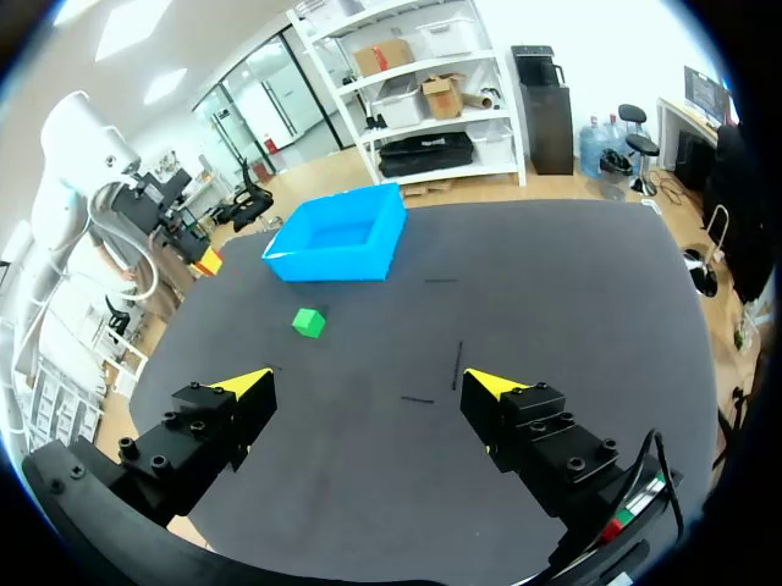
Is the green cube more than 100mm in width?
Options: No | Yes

No

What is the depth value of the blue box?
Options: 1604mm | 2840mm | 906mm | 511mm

511mm

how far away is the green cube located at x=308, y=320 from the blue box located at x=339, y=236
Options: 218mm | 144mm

218mm

